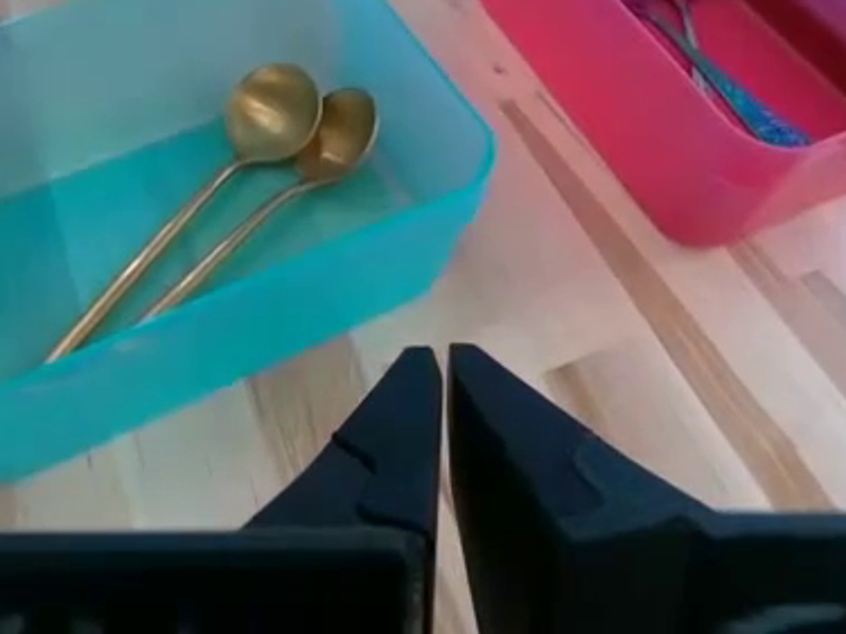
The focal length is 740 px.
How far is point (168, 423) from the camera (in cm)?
23.3
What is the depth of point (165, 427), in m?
0.232
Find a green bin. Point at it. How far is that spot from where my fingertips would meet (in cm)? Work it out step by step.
Where the fingertips would meet: pixel (443, 378), depth: about 10.9 cm
Green bin: pixel (125, 204), depth: about 27.7 cm
Ahead = object depth - fingertip depth = 27.7 - 10.9 = 16.8 cm
Right of the fingertips: about -10.3 cm
Down from the fingertips: about -3.7 cm
Distance = sqrt(ahead^2 + right^2 + down^2) = sqrt(16.8^2 + (-10.3)^2 + (-3.7)^2) = 20.1 cm
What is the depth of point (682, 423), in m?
0.235
